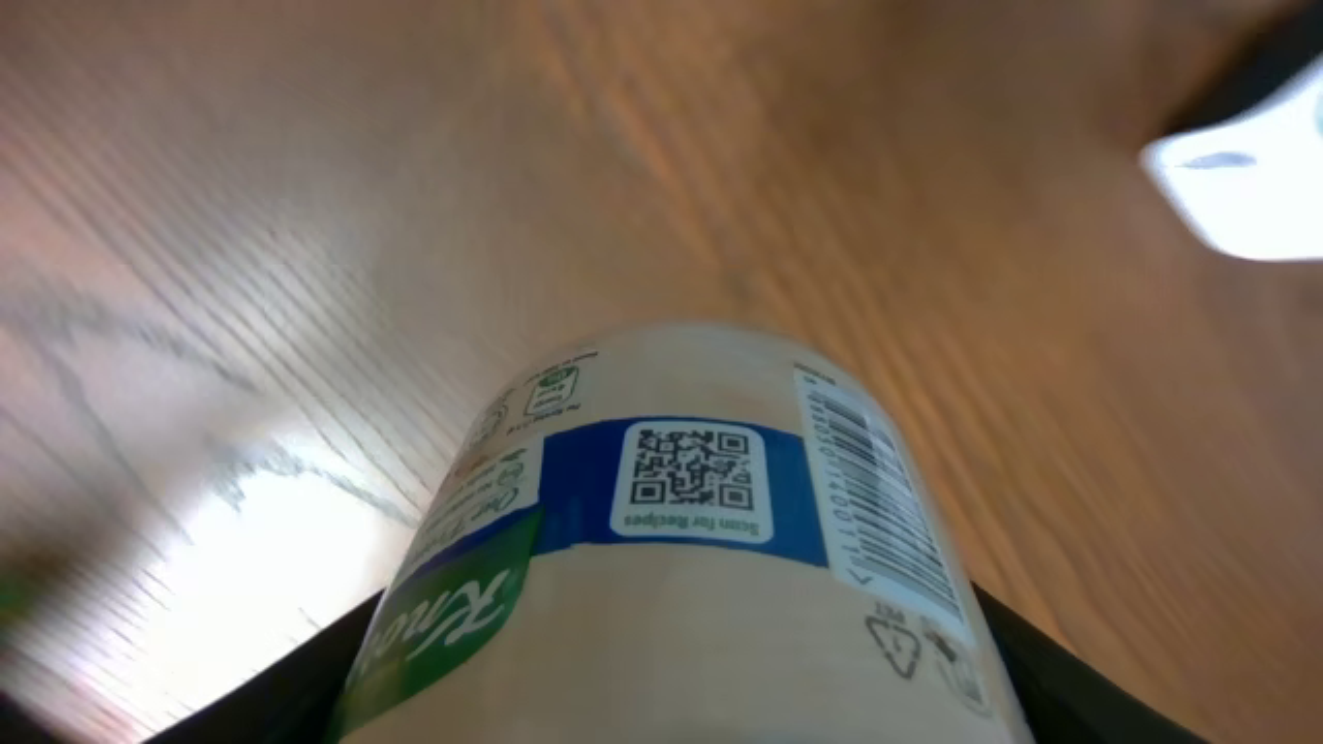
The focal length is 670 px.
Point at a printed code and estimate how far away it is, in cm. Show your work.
Position in the image: (691, 482)
Opposite edges: (618, 476), (765, 484)
Apparent size = sqrt((765 - 618)^2 + (484 - 476)^2) = 147 px
Real size ≈ 1.5 cm
Depth = focal length * real size / apparent size = 670 * 1.5 / 147 = 6.8 cm
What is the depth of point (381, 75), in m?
0.27
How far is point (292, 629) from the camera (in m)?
0.32
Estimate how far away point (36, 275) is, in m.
0.26
